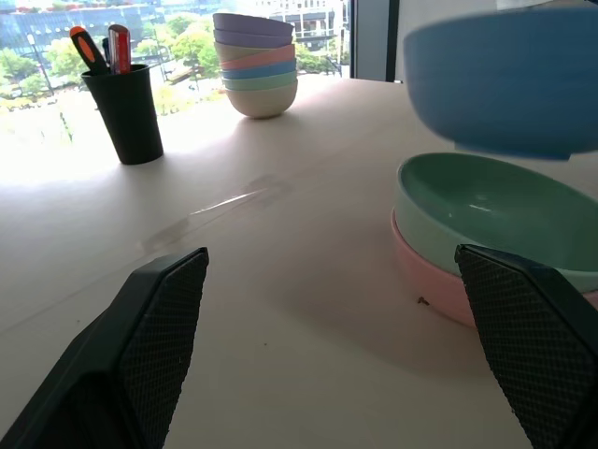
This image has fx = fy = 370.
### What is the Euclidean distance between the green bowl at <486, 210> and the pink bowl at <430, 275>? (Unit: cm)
Approx. 10.4 centimeters.

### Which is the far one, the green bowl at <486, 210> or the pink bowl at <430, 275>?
The green bowl.

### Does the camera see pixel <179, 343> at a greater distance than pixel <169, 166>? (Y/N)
N.

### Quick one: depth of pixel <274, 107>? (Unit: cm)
Approx. 62.3 centimeters.

